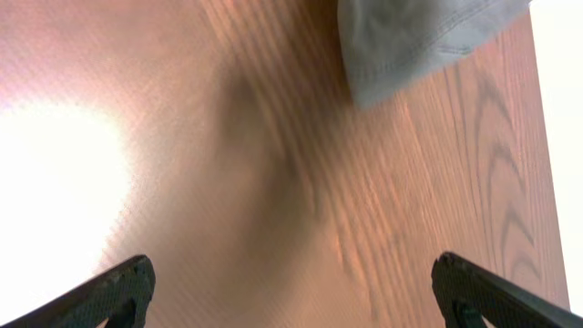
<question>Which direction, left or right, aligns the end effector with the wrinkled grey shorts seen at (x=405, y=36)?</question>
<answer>Right</answer>
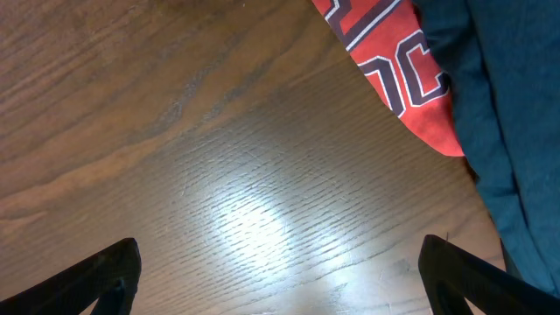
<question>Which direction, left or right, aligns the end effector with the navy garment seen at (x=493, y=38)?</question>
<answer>Right</answer>
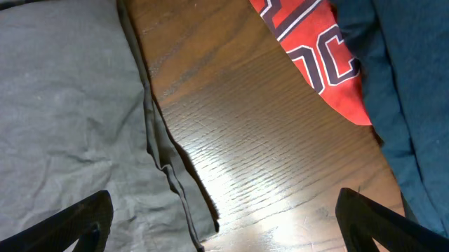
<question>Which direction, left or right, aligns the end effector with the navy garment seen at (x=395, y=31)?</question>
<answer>Right</answer>
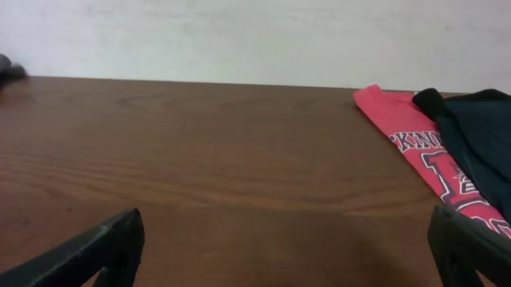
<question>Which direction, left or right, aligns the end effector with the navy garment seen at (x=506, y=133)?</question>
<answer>Right</answer>
